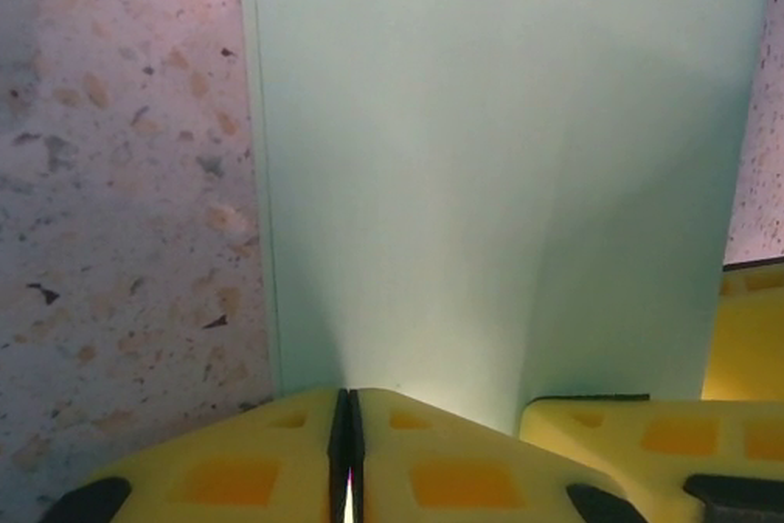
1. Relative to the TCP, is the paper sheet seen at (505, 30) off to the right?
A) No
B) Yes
B) Yes
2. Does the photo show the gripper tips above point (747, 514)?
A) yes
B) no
A) yes
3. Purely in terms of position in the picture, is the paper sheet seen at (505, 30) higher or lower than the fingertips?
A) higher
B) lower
A) higher
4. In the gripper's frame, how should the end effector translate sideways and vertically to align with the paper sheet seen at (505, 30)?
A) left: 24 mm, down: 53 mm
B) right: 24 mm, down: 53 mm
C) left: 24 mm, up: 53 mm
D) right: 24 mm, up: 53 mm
D) right: 24 mm, up: 53 mm
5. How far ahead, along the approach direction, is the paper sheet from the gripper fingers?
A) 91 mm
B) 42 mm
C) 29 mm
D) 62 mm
C) 29 mm
